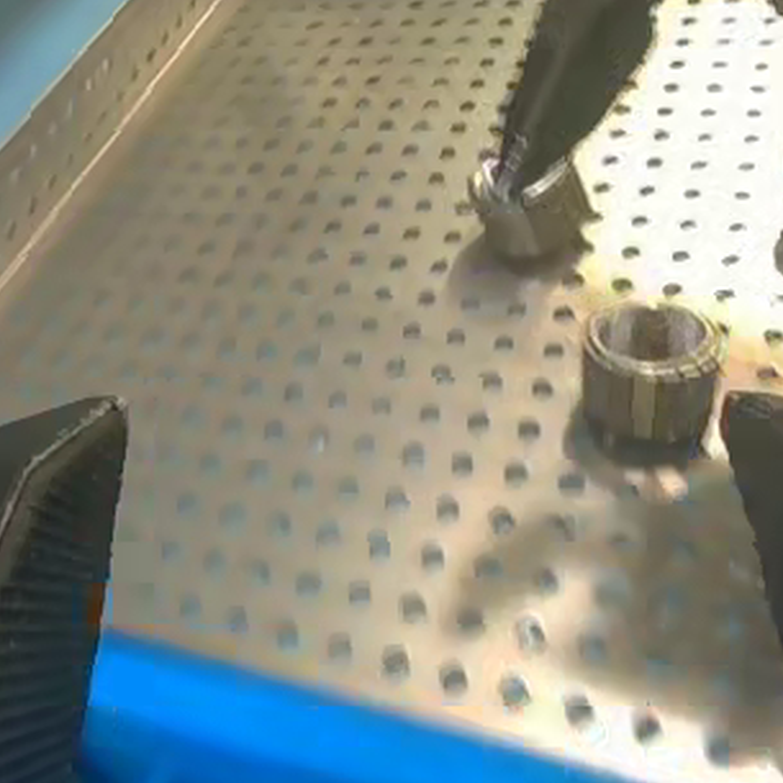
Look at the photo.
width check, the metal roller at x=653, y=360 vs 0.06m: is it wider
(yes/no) No
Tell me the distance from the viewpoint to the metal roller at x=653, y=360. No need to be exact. 0.27m
